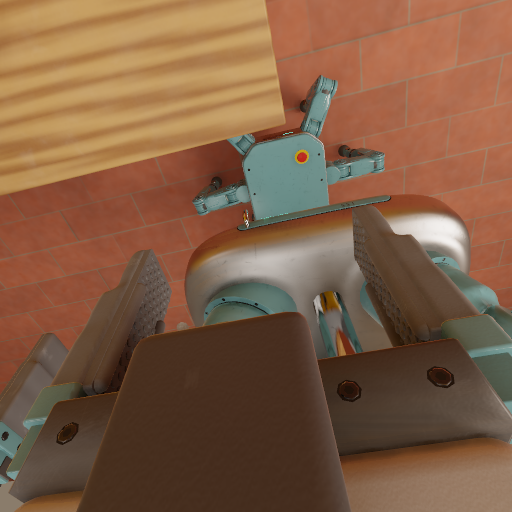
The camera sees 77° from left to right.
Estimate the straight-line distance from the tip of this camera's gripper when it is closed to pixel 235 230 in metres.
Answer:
0.379

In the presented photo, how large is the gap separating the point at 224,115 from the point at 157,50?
0.120 metres

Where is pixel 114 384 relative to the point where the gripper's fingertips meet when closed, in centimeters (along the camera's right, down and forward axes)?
(-4.5, 4.3, -5.5)

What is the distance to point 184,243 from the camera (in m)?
1.565

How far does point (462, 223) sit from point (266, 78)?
0.368 metres

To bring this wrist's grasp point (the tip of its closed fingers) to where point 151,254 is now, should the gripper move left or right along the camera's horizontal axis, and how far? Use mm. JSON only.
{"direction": "left", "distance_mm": 49}

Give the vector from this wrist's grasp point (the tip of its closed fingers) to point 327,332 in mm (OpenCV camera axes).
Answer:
(106, 115, 319)

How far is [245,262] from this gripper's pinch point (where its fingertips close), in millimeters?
348

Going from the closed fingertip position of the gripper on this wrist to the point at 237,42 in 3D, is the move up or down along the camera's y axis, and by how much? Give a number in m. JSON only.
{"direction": "up", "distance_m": 0.287}

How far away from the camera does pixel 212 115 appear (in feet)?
1.594

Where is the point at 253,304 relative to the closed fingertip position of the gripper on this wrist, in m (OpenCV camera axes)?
(-0.004, 0.077, 0.338)

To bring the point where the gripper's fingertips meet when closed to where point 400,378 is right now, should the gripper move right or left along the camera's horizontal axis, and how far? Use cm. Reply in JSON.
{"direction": "right", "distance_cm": 2.9}

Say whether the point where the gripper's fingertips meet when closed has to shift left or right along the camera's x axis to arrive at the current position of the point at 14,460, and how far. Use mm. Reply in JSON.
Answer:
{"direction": "left", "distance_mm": 59}

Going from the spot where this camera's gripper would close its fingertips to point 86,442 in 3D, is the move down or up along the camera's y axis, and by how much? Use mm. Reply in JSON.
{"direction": "down", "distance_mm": 41}

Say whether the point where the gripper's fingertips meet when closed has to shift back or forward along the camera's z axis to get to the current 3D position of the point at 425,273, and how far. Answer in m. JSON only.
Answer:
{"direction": "back", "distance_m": 0.058}

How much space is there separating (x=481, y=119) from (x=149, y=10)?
138.1 cm

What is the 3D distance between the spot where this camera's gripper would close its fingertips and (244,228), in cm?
37.1

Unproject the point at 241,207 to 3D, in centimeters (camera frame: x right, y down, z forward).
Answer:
(-6.6, -22.1, 146.9)

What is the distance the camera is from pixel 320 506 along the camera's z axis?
0.032 meters

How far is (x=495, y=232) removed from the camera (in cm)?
159.2
